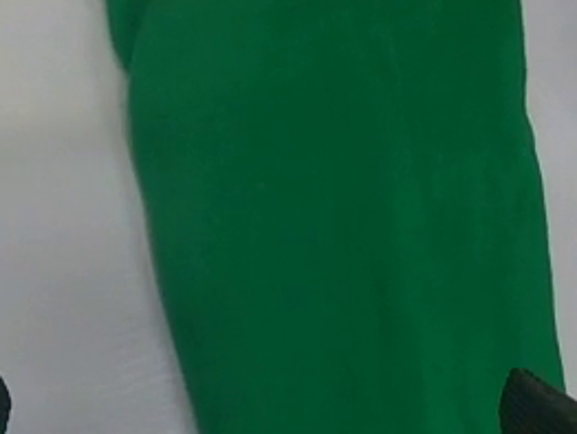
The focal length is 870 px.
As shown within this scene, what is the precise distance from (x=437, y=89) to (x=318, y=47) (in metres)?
0.060

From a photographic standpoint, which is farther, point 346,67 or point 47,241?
point 346,67

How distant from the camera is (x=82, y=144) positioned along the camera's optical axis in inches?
11.56

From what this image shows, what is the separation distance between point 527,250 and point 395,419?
100 mm

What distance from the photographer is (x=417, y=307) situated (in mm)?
344

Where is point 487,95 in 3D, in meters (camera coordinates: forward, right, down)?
(0.373, 0.084, -0.051)

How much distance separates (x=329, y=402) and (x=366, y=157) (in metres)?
0.094

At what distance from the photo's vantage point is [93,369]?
292mm

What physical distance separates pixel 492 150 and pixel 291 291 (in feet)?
0.377

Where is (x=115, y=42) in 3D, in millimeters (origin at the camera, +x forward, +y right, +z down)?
(299, -59, -59)

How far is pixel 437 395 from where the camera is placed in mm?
348

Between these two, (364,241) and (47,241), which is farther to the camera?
(364,241)

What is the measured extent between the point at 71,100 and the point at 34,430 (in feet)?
0.363

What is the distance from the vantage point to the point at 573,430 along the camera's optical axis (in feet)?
0.365

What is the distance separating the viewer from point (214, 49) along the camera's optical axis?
30.9cm

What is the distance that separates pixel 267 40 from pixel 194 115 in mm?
40

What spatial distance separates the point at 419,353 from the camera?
345 millimetres

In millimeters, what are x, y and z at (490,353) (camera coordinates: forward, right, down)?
(372, 87, 59)

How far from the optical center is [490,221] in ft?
1.219

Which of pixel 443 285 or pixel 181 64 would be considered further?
pixel 443 285

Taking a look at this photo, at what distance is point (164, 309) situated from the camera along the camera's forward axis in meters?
0.306
